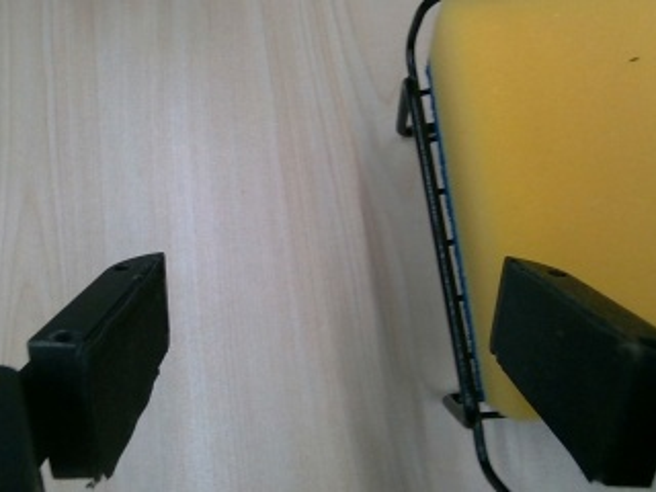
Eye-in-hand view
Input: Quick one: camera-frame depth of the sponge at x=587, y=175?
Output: The sponge at x=587, y=175 sits about 123 mm away.
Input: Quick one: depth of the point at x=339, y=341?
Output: The point at x=339, y=341 sits about 176 mm away.
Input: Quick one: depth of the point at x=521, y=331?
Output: The point at x=521, y=331 sits about 90 mm away.
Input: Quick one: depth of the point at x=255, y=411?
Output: The point at x=255, y=411 sits about 173 mm away.
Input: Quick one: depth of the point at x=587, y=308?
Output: The point at x=587, y=308 sits about 76 mm away.
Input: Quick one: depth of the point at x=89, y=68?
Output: The point at x=89, y=68 sits about 203 mm away.
